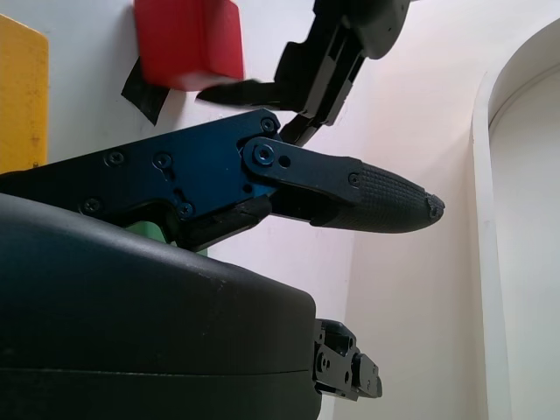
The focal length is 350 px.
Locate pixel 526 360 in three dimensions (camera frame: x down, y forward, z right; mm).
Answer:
(251, 570, 400)

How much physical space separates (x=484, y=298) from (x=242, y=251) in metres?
0.39

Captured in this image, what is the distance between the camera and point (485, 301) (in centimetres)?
50.9

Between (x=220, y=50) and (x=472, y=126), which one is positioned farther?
(x=472, y=126)

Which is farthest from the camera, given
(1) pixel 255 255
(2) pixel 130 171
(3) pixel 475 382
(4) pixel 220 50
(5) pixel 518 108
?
(5) pixel 518 108

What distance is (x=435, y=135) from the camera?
2.472 ft

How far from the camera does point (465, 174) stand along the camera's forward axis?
2.270 ft

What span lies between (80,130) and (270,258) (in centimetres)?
26.0

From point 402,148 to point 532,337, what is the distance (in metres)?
0.43

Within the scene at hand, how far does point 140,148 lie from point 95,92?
0.471ft

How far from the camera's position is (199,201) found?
0.272 feet

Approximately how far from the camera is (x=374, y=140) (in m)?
0.81

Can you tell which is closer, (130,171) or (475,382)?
(130,171)

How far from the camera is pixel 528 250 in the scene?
2.065 feet

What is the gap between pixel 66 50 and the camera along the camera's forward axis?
0.576ft

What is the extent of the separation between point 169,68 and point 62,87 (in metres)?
0.06

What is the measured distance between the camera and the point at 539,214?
0.64m

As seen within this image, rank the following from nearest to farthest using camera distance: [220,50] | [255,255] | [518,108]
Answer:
[220,50], [255,255], [518,108]

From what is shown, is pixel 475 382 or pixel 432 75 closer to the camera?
pixel 475 382

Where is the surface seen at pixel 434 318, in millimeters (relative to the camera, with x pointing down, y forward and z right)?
(188, 600, 258)

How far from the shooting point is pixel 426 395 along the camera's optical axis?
563 mm

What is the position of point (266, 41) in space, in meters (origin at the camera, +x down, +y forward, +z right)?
(-0.189, 0.382, -0.023)

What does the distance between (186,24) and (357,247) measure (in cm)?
57.2
